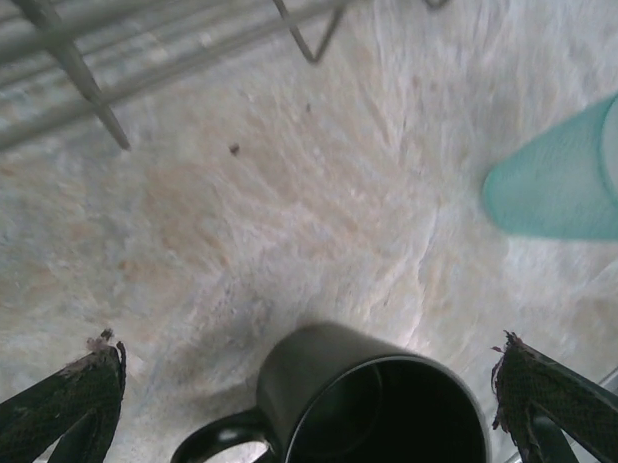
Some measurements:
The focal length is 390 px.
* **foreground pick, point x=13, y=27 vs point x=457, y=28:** Point x=13, y=27.
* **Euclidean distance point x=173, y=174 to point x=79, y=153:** 51 millimeters.
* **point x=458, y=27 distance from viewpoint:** 281 millimeters.
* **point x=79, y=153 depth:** 214 millimeters.
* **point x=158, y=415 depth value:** 208 millimeters.
